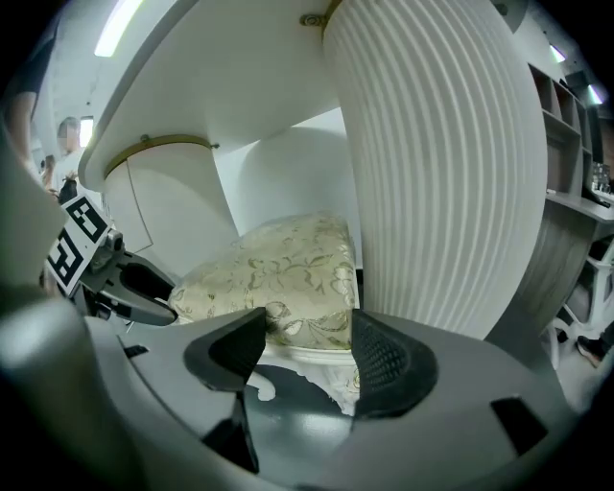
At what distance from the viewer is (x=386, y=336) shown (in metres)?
0.052

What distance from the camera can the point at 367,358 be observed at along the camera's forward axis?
0.224 feet

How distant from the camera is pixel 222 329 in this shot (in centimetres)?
5.5

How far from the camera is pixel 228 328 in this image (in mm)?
58

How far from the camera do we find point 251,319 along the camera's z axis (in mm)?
77

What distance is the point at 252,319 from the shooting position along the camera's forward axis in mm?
78
